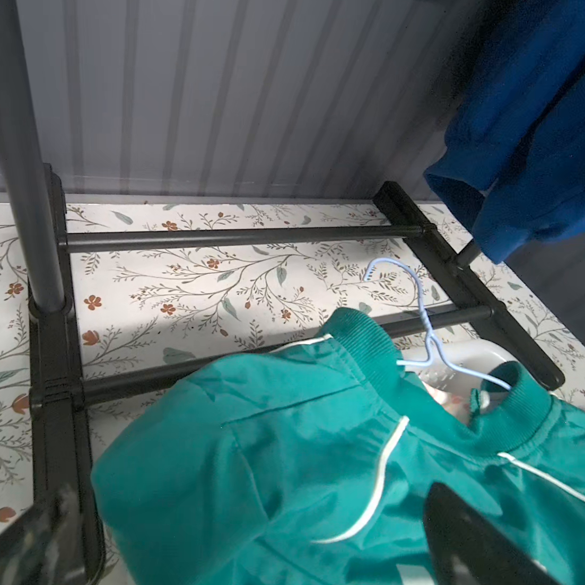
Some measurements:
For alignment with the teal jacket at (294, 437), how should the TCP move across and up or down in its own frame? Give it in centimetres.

Shift 2.4cm right and 4.8cm down.

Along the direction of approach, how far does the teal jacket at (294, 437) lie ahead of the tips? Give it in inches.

Roughly 2.6in.

